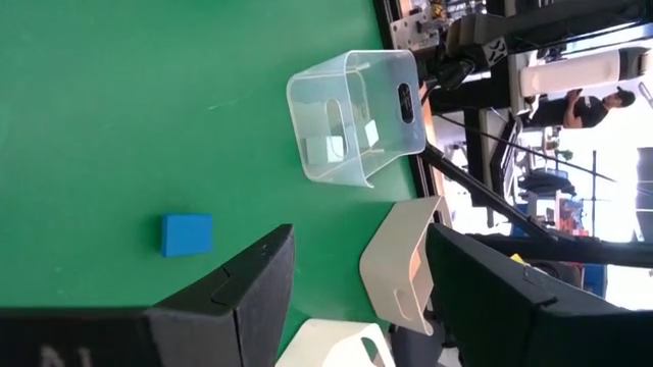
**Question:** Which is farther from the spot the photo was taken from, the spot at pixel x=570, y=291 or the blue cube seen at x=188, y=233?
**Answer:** the blue cube seen at x=188, y=233

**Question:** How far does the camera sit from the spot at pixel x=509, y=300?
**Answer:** approx. 65 mm

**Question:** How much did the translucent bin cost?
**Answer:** The photo doesn't show what the bin cost, so I can't tell.

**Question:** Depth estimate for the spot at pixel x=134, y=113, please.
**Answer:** approx. 228 mm

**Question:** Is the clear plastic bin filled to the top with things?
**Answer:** No, it isn't.

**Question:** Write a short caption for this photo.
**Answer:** A gripper's dark fingers reach over a green work surface with a blue block and some plastic bins.

